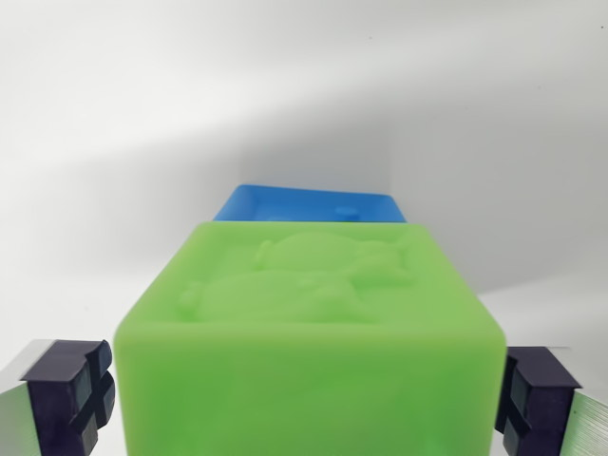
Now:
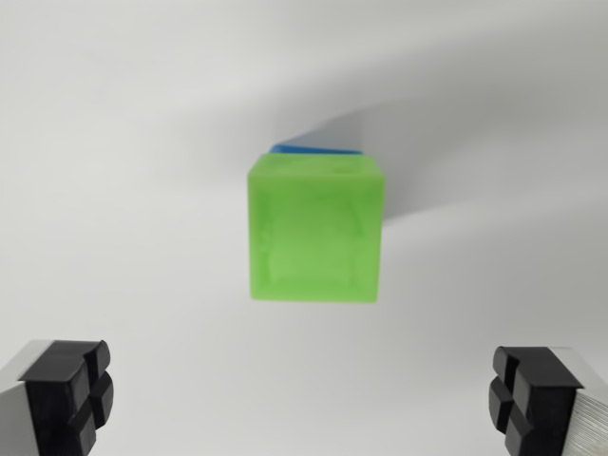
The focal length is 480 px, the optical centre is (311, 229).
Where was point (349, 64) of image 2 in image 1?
[371, 42]
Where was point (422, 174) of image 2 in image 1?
[496, 232]
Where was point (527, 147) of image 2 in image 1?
out of view
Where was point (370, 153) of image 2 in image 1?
[406, 198]
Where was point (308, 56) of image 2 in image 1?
[298, 29]
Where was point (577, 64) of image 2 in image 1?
out of view
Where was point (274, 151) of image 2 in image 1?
[239, 198]
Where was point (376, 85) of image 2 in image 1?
[420, 80]
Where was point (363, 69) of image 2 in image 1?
[397, 52]
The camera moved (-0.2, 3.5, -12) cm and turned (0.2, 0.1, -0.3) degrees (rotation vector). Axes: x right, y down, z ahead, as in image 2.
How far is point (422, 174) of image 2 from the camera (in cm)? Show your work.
In image 1: (496, 232)
Lens distortion: small
Corrected for the turn = (496, 232) rotated by (-0.2, -0.1, 0.3) degrees = (495, 235)
Shift in x = 495 - 422 = 73 px
Pixels from centre = 495 - 311 = 184 px
Depth = (focal length × move right - pixels from centre × move ahead) / shift = (480 × (-0.2) - 184 × (-12)) / 73 = (-96 - (-2208)) / 73 = 2112 / 73 = 28.9 cm
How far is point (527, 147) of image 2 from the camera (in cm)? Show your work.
In image 1: out of view, so can't triangulate
Estimated depth ≈ 28.5 cm
